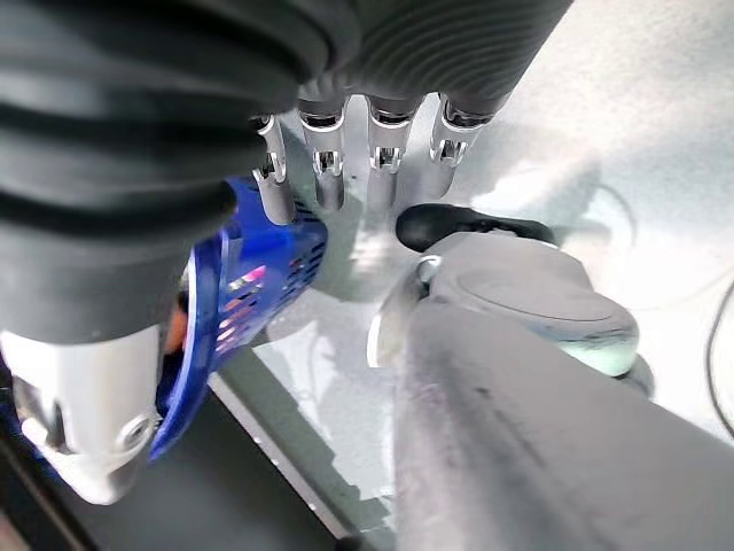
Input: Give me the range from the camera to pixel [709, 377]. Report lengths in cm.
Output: Around 48.9 centimeters
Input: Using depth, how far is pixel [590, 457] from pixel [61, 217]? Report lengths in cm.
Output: Around 9.4 centimeters
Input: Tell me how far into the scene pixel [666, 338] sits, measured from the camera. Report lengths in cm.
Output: Around 49.5 centimeters
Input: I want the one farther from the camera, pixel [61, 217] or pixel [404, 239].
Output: Pixel [404, 239]
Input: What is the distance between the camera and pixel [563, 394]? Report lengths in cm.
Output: Around 9.0 centimeters
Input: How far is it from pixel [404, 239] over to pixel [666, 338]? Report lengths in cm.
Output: Around 37.8 centimeters
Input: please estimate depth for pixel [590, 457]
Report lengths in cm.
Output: Around 7.0 centimeters
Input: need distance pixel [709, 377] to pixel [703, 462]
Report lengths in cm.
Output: Around 59.8 centimeters
